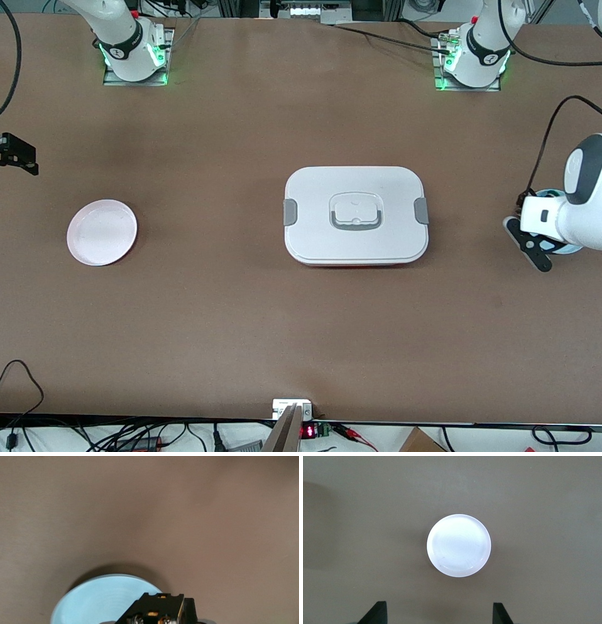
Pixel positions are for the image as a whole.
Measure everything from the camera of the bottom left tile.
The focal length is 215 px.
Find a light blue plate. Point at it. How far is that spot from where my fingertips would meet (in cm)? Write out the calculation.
Where the fingertips would meet: pixel (162, 610), depth ≈ 16.4 cm
Light blue plate: pixel (99, 602), depth ≈ 34.6 cm
Ahead = object depth − fingertip depth = 34.6 − 16.4 = 18.2 cm
Right of the fingertips ≈ -11.4 cm
Down from the fingertips ≈ 5.5 cm
Straight-line distance = √(ahead² + right² + down²) = √(18.2² + (-11.4)² + 5.5²) = 22.2 cm
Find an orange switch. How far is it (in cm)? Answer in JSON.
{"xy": [158, 609], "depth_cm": 12.3}
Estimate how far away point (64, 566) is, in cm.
31.2
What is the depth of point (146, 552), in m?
0.334
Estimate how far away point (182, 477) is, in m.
0.301
